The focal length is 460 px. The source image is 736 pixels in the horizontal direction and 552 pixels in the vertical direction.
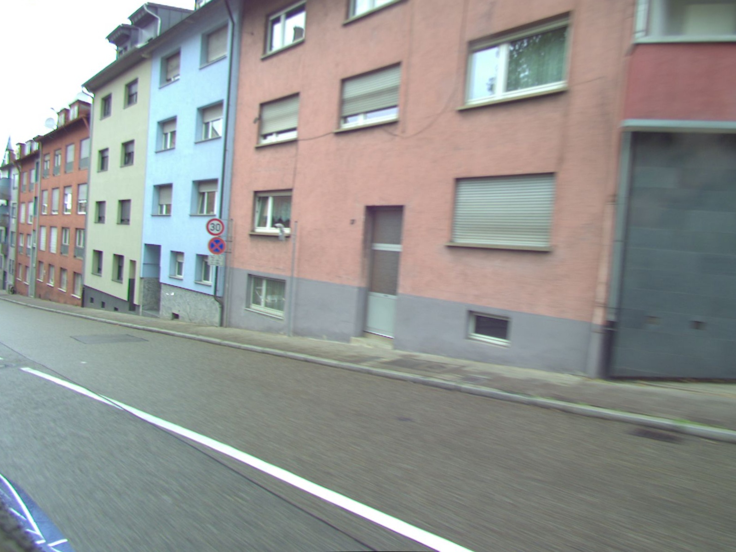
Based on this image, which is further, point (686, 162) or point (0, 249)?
point (0, 249)

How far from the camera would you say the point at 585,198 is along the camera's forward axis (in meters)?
7.60

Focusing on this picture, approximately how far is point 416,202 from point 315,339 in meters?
4.75

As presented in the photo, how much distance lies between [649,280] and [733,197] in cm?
163

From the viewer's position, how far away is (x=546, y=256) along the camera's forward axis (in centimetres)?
807

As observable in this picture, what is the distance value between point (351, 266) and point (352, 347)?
2.00 metres

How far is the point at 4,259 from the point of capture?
49985 millimetres

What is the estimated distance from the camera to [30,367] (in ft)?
27.3

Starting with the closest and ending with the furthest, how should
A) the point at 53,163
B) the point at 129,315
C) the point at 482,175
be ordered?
the point at 482,175 < the point at 129,315 < the point at 53,163

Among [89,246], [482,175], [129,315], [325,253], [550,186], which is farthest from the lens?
[89,246]

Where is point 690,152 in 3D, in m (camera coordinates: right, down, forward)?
(4.87, -1.82, 6.75)

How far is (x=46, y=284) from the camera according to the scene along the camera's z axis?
3572 centimetres

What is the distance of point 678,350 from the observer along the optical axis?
6.79 meters

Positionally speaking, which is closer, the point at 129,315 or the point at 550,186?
the point at 550,186

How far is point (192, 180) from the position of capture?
17.9 m

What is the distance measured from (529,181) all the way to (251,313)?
32.0ft

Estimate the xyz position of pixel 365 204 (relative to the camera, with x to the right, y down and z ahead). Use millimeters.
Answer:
(-38, -1714, 11312)

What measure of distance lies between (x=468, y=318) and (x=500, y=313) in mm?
730

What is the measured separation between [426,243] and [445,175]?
58.1 inches

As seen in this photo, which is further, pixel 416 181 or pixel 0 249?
pixel 0 249

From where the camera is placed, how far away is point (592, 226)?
295 inches

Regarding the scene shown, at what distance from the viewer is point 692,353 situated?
6.74m

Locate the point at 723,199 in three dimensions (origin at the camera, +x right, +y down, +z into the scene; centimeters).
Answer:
(525, -109, 659)
